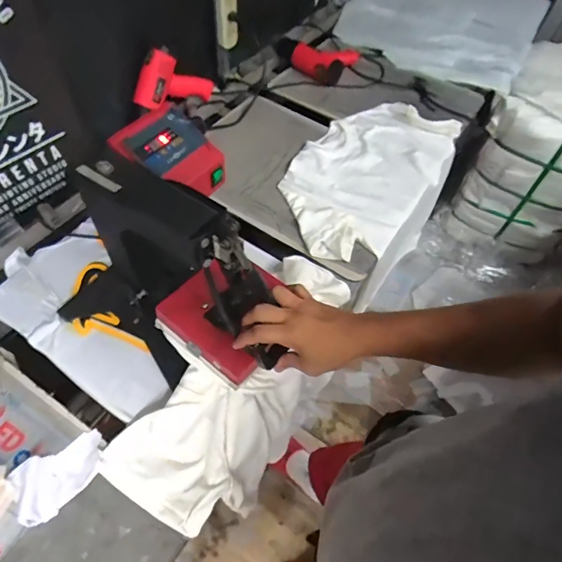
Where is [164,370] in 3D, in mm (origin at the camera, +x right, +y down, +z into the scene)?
(-200, 154, 696)

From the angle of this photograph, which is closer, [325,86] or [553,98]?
[325,86]

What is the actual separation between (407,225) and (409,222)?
0.035ft

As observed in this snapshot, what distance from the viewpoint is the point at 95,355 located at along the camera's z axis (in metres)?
0.704

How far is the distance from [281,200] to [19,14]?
57.8 centimetres

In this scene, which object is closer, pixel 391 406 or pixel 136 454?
pixel 136 454

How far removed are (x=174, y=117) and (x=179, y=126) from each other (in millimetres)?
14

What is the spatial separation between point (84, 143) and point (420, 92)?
3.271 ft

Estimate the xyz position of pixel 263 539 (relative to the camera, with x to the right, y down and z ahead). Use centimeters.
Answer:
(-5.3, 80.7, 126.7)

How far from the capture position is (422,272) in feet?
6.597

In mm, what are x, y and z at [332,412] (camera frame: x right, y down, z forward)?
(191, 491, 1520)

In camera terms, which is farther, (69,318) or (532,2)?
(532,2)

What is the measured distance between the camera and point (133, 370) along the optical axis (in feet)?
2.298

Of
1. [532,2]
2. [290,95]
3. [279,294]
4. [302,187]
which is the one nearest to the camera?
[279,294]

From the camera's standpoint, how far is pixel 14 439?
629mm

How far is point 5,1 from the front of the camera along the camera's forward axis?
0.655 metres

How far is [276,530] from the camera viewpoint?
128.2 centimetres

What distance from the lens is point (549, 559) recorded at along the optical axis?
20.1cm

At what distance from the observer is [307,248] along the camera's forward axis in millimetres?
882

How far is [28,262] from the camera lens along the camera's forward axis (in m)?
0.798

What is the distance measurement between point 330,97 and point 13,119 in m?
0.842

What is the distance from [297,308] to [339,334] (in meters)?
0.067

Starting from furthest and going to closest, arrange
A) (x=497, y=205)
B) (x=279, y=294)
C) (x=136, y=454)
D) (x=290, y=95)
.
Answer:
(x=497, y=205) > (x=290, y=95) > (x=136, y=454) > (x=279, y=294)
